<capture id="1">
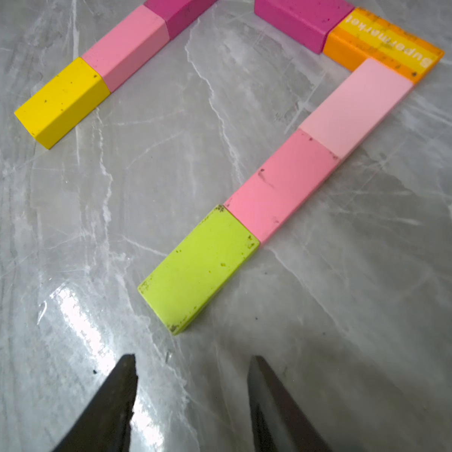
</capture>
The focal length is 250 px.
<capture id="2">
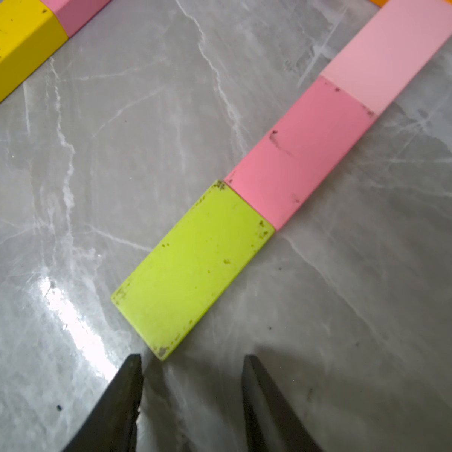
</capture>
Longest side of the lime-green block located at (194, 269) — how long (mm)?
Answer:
60
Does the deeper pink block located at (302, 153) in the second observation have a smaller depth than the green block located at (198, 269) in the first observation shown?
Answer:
yep
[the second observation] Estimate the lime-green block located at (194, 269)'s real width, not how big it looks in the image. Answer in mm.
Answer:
29
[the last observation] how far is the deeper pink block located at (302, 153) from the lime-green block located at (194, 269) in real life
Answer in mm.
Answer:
60
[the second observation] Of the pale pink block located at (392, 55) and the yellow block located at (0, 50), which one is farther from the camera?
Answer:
yellow block
